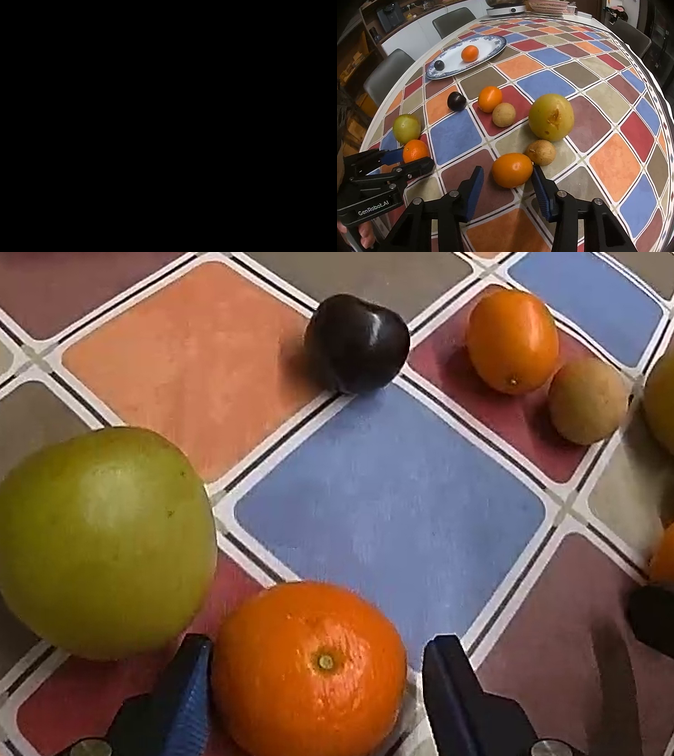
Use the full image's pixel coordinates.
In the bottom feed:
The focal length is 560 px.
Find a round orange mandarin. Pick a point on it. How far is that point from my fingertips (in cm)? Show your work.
Where the fingertips would meet: pixel (319, 653), depth ~ 13.1 cm
Round orange mandarin: pixel (309, 676), depth ~ 9.4 cm
Ahead = object depth - fingertip depth = 9.4 - 13.1 = -3.7 cm
Right of the fingertips ~ -0.2 cm
Down from the fingertips ~ -0.6 cm
Distance = sqrt(ahead**2 + right**2 + down**2) = sqrt((-3.7)**2 + (-0.2)**2 + (-0.6)**2) = 3.8 cm
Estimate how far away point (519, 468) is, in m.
0.163
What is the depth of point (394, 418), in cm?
16.3
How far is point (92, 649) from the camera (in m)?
0.098
